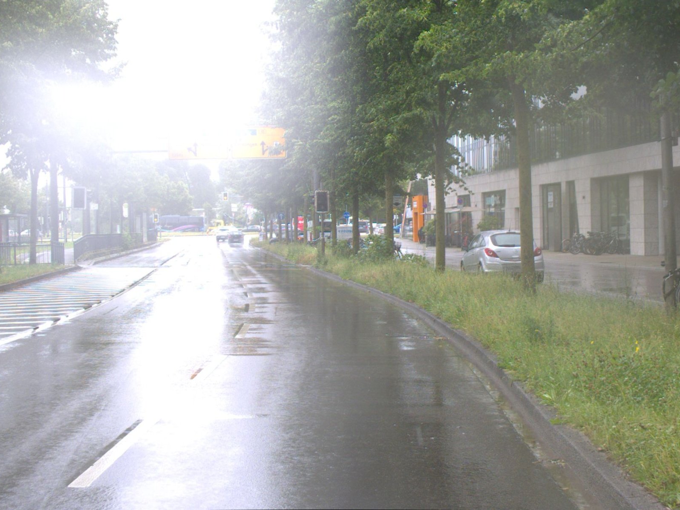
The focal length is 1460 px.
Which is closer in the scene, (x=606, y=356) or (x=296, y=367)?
(x=606, y=356)

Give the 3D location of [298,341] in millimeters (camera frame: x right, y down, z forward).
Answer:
(-2238, 4700, 79300)

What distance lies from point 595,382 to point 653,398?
1.04 metres

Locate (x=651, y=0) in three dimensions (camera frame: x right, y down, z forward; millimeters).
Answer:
(3534, -2865, 16535)

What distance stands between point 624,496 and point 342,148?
49.0 m

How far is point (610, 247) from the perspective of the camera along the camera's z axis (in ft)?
215

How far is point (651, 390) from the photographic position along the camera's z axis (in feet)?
35.6

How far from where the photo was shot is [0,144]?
4401 cm

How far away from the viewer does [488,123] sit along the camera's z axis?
113 feet

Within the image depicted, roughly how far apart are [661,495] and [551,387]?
4.68m

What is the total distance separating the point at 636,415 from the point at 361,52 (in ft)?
81.4

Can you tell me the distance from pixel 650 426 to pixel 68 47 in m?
39.3

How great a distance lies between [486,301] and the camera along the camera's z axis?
22558 millimetres

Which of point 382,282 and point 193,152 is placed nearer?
point 382,282

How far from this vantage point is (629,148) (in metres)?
66.3

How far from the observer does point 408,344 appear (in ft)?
194

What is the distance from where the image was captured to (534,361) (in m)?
13.9

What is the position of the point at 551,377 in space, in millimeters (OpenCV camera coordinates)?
(1839, 1056, 12687)

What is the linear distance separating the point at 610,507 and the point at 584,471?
1.03 metres

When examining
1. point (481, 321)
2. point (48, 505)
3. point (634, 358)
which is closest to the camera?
point (48, 505)

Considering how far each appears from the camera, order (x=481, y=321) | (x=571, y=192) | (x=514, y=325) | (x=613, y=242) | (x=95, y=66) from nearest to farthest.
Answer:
(x=514, y=325) → (x=481, y=321) → (x=95, y=66) → (x=613, y=242) → (x=571, y=192)

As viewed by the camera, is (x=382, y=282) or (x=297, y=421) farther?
(x=297, y=421)

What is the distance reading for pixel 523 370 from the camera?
14418 mm
